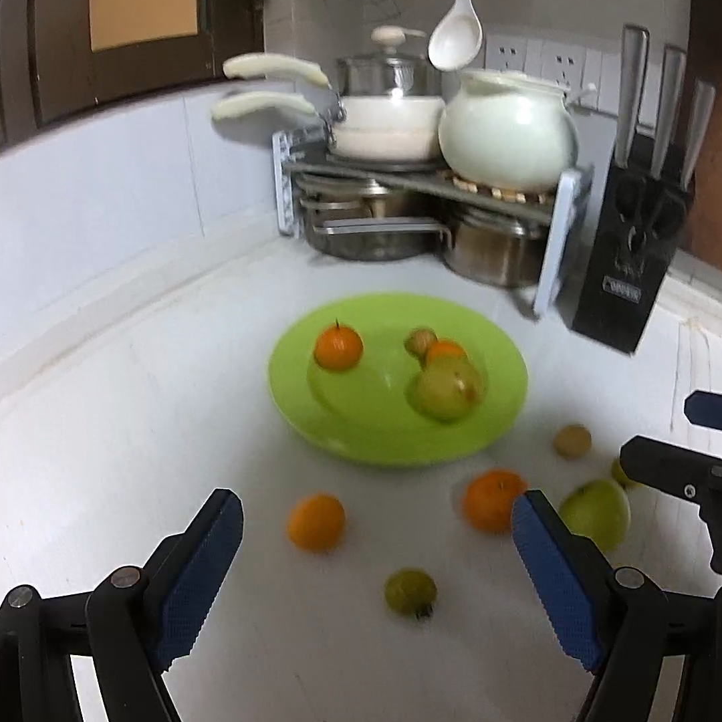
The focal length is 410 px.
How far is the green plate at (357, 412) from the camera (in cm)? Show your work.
Actual span ≈ 21.6 cm
Edges: (269, 379), (527, 379)
Apparent span = 527 - 269 = 258 px
Depth = focal length * actual span / apparent span = 410 * 21.6 / 258 = 34.3 cm
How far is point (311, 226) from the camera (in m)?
0.53
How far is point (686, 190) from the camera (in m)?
0.25
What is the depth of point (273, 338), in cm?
40.4
